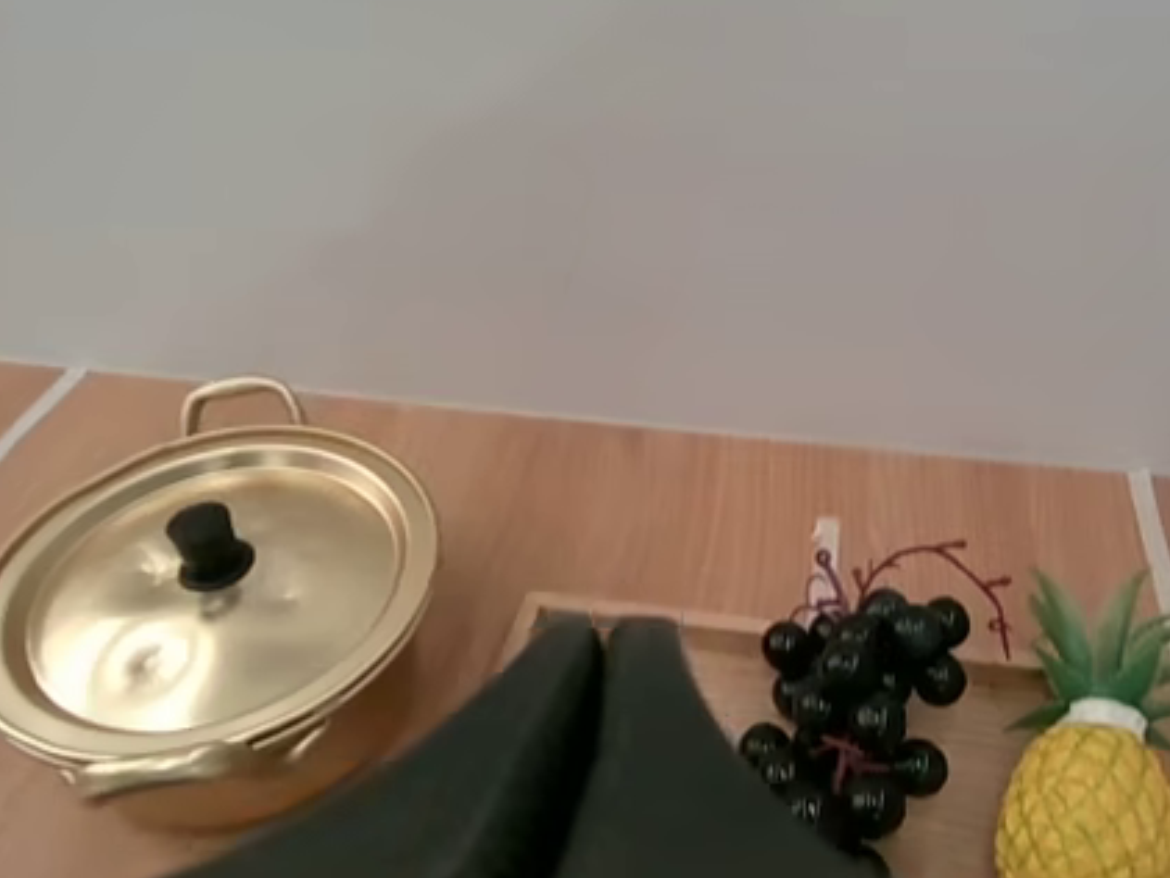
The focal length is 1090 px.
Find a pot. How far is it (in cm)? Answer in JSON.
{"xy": [190, 637], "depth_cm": 38.9}
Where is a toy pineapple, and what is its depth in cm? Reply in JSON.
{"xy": [1088, 826], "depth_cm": 34.7}
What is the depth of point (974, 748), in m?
0.43
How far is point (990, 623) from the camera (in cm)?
49.3
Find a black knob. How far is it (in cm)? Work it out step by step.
Position in the image: (215, 557)
Opposite edges: (199, 503), (224, 588)
Apparent size = sqrt((224 - 199)^2 + (588 - 503)^2) = 89 px
Real size ≈ 3.4 cm
Distance from the camera = focal length * real size / apparent size = 1090 * 3.4 / 89 = 41.6 cm
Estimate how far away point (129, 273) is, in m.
0.59
